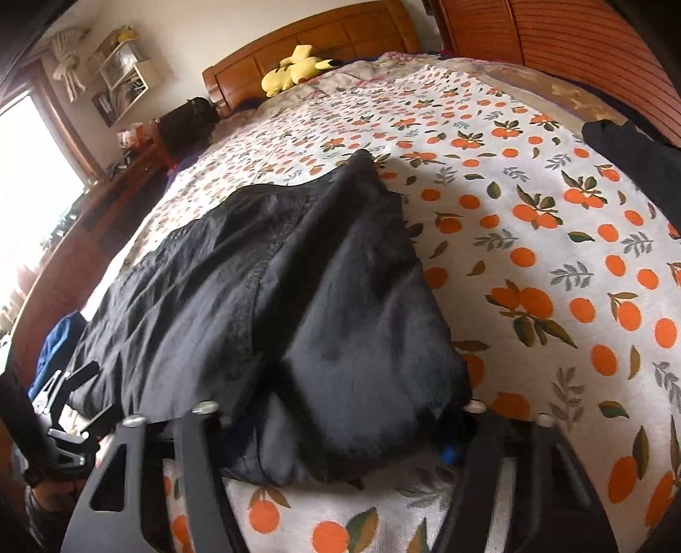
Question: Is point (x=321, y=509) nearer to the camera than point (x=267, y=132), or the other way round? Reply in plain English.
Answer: Point (x=321, y=509) is nearer.

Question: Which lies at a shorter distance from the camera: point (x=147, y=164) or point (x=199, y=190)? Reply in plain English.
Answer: Going with point (x=199, y=190).

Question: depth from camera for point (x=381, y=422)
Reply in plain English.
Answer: Somewhere near 8.5 cm.

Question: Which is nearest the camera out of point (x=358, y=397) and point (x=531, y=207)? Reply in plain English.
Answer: The nearer one is point (x=358, y=397).

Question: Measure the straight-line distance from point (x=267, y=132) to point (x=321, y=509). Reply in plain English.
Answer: Best guess: 96.3 cm.

